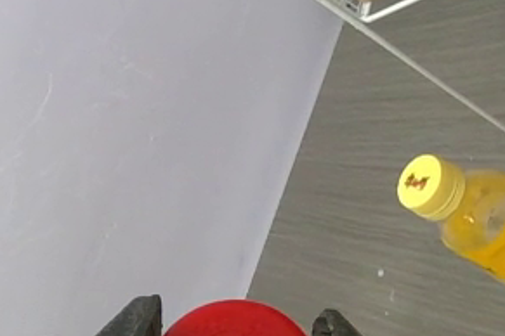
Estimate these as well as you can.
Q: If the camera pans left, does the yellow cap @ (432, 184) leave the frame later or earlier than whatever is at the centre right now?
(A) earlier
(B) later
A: A
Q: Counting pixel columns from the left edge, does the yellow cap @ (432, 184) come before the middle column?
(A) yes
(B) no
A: B
